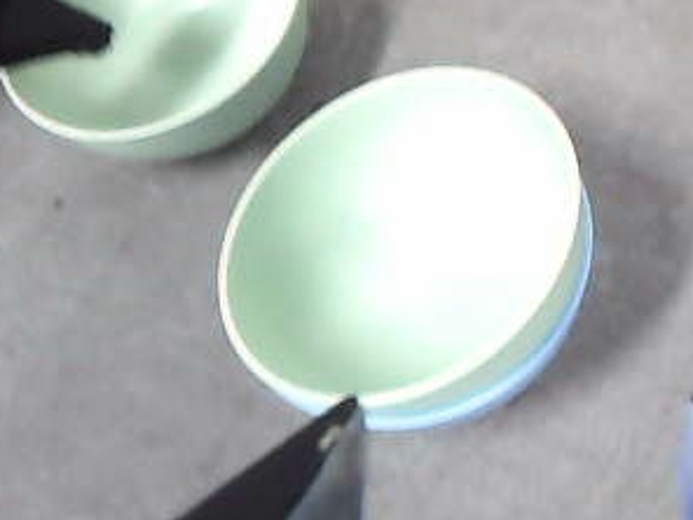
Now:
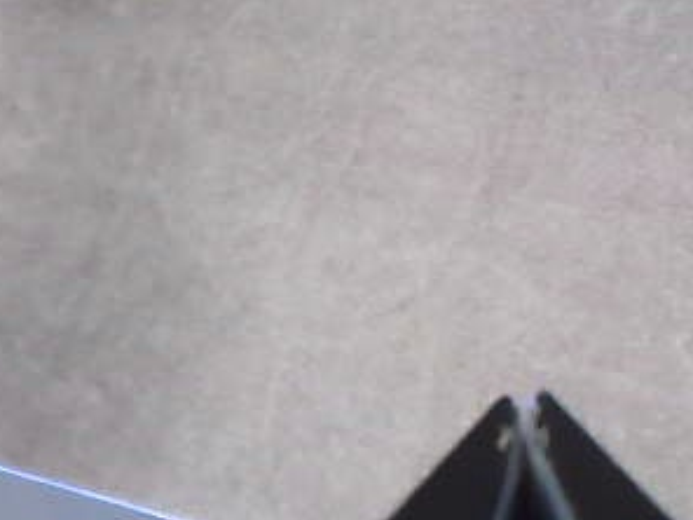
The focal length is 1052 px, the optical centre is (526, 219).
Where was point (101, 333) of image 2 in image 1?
out of view
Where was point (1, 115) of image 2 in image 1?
[164, 300]
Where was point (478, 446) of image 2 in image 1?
on the gripper
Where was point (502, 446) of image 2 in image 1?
on the gripper
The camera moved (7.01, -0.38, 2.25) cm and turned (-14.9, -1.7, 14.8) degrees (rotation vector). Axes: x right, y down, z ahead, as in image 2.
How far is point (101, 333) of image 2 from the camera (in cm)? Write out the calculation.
Match in image 1: out of view, so can't triangulate
Depth ≈ 39.8 cm
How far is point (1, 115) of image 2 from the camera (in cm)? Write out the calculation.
Match in image 1: (164, 300)
Lens distortion: small
With the camera's turn undone = (164, 300) rotated by (14.9, 1.7, -14.8) degrees = (195, 114)
Disparity in x = 195 - 1 = 194 px
Pixels from centre = 195 - 526 = -331 px
Depth = (focal length * move right - pixels from centre * move ahead) / disparity = (1052 * 7.01 - (-331) * 2.25) / 194 = (7374.52 - (-744.75)) / 194 = 8119.27 / 194 = 41.9 cm
